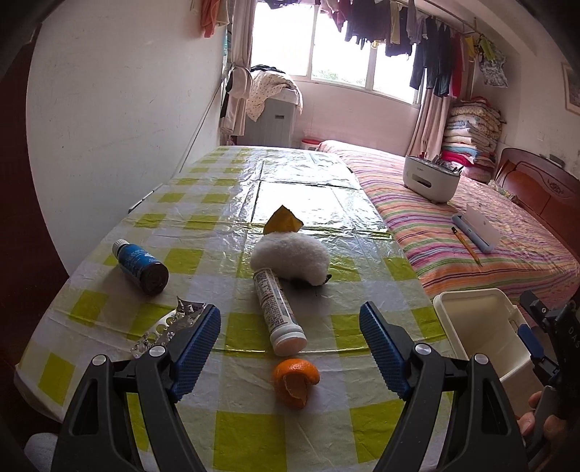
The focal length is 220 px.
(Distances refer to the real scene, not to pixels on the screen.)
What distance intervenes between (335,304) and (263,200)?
300 millimetres

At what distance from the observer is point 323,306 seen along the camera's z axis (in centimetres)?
25.2

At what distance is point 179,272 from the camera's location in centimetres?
27.1

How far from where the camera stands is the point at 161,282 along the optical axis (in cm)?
23.5

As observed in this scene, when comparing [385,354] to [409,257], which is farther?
[409,257]

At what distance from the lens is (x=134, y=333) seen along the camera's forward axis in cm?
18.3

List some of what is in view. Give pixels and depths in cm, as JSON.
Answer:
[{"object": "bed", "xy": [423, 242], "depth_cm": 40.8}, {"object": "dark bottle", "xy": [143, 267], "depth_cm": 21.2}, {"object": "foil blister sheet", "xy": [170, 323], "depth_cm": 19.4}, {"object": "orange peel", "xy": [296, 381], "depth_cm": 14.9}, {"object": "worktop", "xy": [225, 203], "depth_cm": 45.2}, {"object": "white tube", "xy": [277, 314], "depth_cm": 20.2}]

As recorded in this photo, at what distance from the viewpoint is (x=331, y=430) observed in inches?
5.31

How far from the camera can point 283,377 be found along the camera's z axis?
0.146 m

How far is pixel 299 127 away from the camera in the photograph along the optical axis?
240.7cm

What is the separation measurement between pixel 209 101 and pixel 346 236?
1.326m

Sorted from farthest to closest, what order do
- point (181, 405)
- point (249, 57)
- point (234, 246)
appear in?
1. point (249, 57)
2. point (234, 246)
3. point (181, 405)

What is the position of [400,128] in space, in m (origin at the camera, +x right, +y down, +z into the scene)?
(1.414, -1.523, 2.323)

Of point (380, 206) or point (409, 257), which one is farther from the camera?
point (380, 206)

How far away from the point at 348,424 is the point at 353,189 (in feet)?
1.882

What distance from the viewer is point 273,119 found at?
6.035 ft

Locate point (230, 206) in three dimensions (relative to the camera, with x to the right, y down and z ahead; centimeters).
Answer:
(-12.3, -8.3, 44.3)

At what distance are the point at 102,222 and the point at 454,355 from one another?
2.727 ft
